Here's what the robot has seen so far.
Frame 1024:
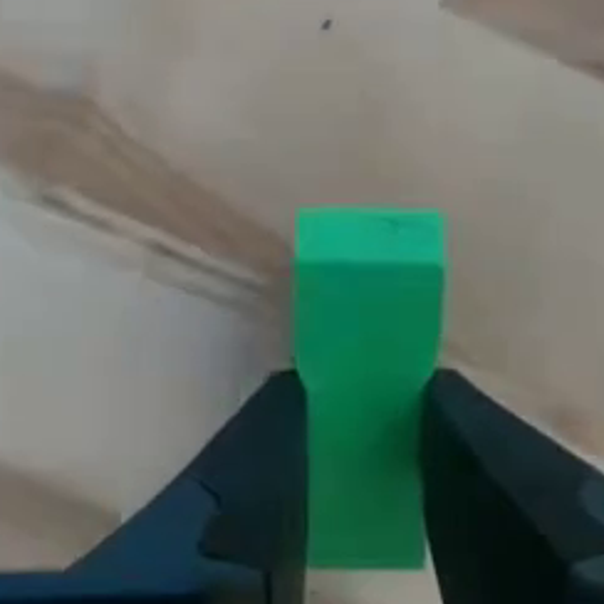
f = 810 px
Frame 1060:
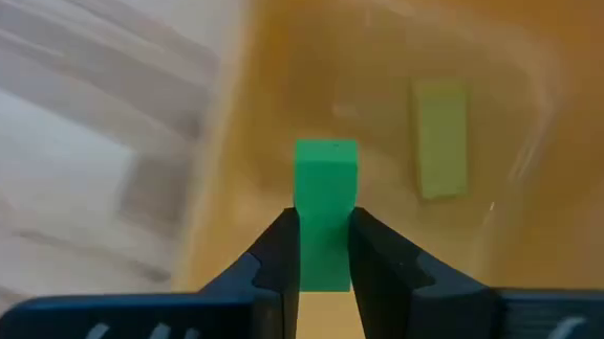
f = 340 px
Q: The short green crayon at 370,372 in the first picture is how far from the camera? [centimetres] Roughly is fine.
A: The z-distance from the camera to the short green crayon at 370,372 in the first picture is 10 cm.
